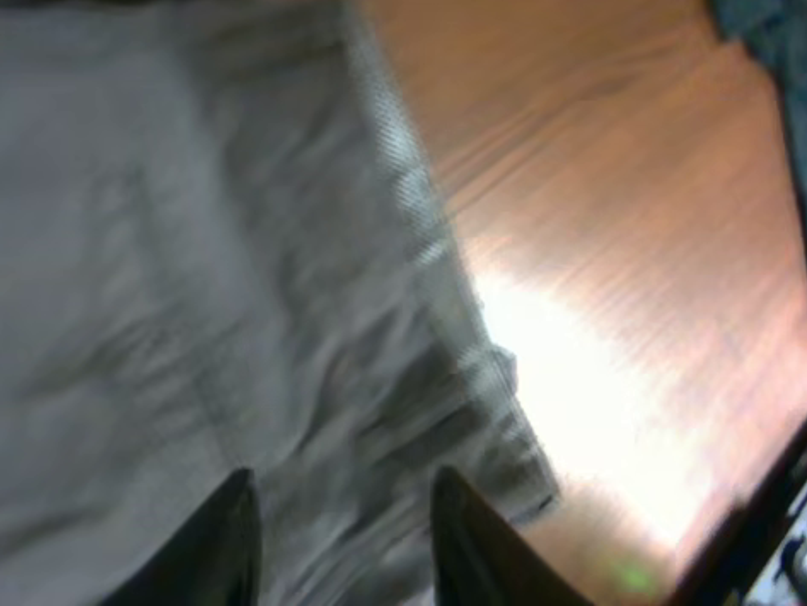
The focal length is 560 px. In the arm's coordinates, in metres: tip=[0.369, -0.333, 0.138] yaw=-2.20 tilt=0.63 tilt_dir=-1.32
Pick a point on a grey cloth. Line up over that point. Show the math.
Grey cloth: at (137, 299)
Spot straight below the gripper: (197, 385)
Gap right in the picture: about -0.024 m
Gap up in the picture: about 0.035 m
Picture right, in the arm's axes = (cos(yaw), sin(yaw)) = (cos(-2.20), sin(-2.20)) = (-0.589, -0.808)
Picture up, in the arm's axes = (-sin(yaw), cos(yaw)) = (0.808, -0.589)
Move = gap right * picture right + gap up * picture up = -0.024 * (-0.589, -0.808) + 0.035 * (0.808, -0.589) = (0.042, -0.001) m
New position = tip + move = (0.369, -0.333) + (0.042, -0.001) = (0.411, -0.334) m
Length of the move = sqrt(0.042^2 + (-0.001)^2) = 0.042 m
Lined up before the move (within 0.02 m)? 0.042 >= 0.02, so no
